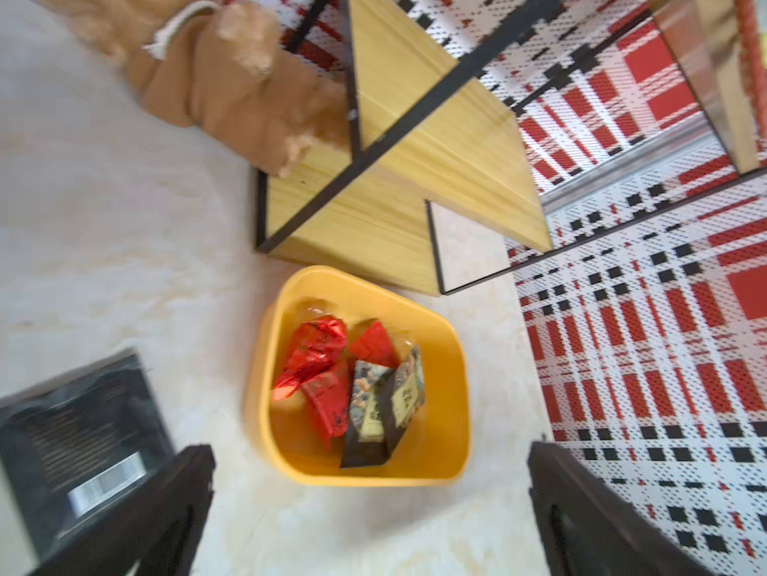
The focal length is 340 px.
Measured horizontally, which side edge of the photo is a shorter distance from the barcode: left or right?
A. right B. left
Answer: B
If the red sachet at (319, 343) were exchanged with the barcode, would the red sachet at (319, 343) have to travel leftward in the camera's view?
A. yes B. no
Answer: A
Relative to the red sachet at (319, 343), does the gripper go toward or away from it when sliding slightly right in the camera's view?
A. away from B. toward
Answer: A
